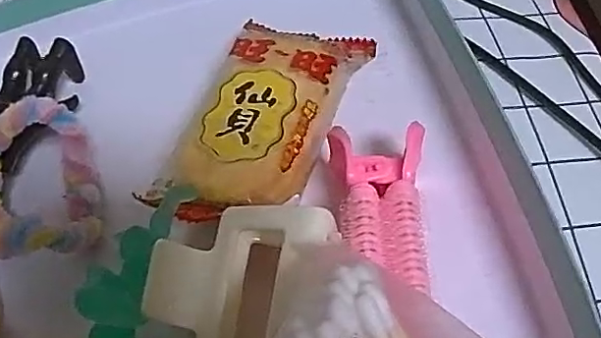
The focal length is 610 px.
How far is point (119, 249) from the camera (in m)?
0.20
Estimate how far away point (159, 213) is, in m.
0.17
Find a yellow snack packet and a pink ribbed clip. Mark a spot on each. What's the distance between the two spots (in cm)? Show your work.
Yellow snack packet: at (248, 147), depth ≈ 18.8 cm
Pink ribbed clip: at (385, 227), depth ≈ 17.3 cm
Difference across the image ≈ 4.7 cm
Depth difference = 18.8 - 17.3 = 1.5 cm
Straight-line distance = sqrt(difference across the image^2 + depth difference^2) = sqrt(4.7^2 + 1.5^2) = 4.9 cm
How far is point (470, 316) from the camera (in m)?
0.18
